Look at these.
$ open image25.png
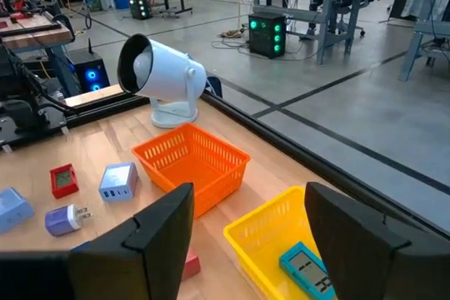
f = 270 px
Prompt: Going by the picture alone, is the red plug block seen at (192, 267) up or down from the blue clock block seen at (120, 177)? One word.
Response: Down.

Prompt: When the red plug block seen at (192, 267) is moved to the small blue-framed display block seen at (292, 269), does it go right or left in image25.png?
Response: Right.

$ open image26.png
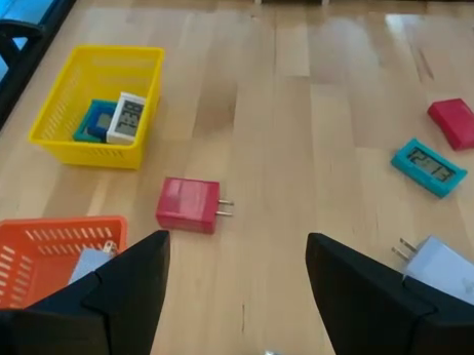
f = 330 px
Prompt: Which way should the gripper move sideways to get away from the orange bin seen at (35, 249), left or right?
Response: Right.

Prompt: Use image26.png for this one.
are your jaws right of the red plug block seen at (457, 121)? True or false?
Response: False.

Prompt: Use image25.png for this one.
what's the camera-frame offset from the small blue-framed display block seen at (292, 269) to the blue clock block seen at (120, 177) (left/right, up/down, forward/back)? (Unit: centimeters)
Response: Left by 23.0 centimeters, up by 8.4 centimeters and forward by 12.2 centimeters.

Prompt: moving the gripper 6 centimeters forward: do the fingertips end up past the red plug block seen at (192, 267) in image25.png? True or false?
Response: False.

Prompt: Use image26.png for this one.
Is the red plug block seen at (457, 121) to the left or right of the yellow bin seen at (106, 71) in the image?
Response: Right.

